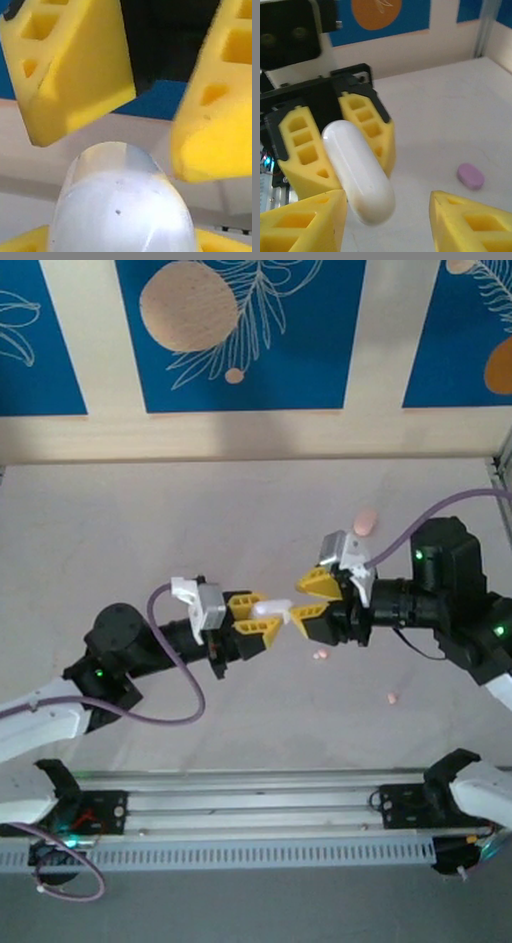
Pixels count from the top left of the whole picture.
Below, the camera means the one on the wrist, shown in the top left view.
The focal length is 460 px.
d(the spot at pixel <120, 5>, the white pebble-shaped charging case near <117, 234>): 103 mm.
real distance the spot at pixel <210, 106> to the spot at pixel <49, 135>: 47 mm.
range to the white pebble-shaped charging case near <117, 234>: 57 mm.
